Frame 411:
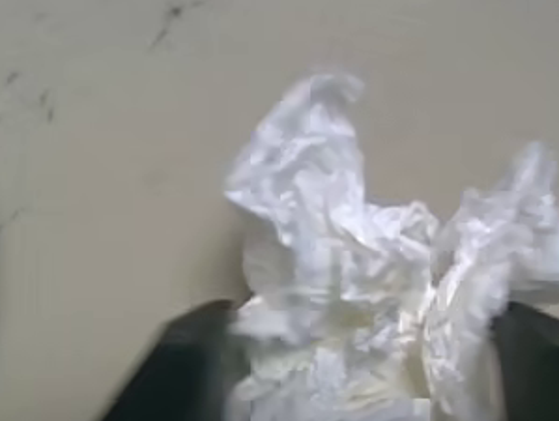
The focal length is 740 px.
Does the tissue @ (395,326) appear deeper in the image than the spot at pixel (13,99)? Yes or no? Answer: no
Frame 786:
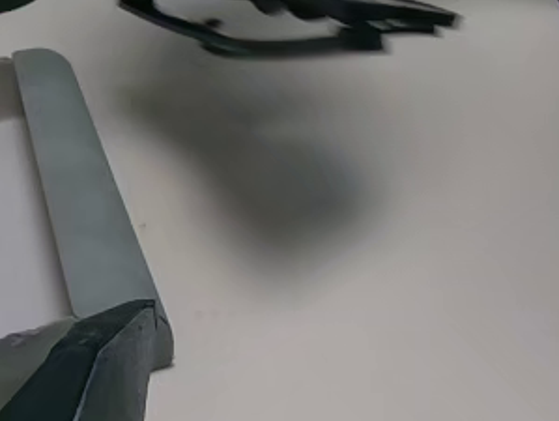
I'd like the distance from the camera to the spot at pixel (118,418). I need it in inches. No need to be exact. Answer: approximately 4 inches
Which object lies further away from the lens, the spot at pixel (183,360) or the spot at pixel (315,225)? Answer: the spot at pixel (315,225)
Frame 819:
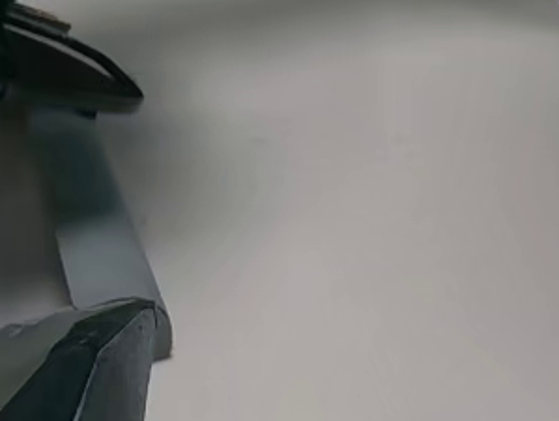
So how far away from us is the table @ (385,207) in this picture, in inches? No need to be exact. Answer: approximately 10 inches
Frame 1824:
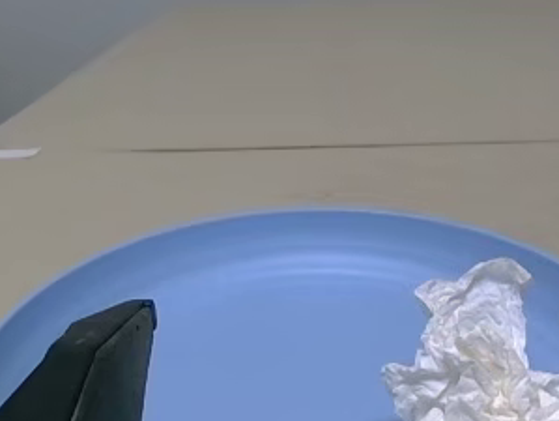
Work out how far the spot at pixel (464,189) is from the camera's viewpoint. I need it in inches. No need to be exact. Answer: approximately 15 inches
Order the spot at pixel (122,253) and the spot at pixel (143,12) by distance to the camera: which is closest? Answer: the spot at pixel (122,253)
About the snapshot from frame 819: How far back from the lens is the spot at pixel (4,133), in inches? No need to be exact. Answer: approximately 11 inches
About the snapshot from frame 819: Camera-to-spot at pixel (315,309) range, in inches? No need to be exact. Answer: approximately 8 inches
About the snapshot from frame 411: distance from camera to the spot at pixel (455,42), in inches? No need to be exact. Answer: approximately 8 inches
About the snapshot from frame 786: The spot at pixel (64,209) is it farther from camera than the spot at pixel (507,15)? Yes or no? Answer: no
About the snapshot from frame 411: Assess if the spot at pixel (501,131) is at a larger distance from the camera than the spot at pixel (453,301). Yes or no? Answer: yes
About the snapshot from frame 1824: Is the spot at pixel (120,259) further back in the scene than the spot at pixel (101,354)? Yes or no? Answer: yes
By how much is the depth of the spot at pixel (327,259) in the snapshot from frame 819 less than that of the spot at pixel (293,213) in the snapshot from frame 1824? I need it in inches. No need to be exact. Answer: 3 inches
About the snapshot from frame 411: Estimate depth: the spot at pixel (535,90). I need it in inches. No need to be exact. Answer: approximately 8 inches
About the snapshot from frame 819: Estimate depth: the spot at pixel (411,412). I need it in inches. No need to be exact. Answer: approximately 7 inches
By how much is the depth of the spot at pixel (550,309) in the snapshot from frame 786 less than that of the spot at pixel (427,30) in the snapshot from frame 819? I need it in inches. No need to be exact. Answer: 6 inches
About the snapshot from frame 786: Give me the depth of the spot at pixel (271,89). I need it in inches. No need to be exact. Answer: approximately 12 inches
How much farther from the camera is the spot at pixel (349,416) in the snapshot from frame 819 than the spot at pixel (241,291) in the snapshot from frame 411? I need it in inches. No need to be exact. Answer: 1 inch
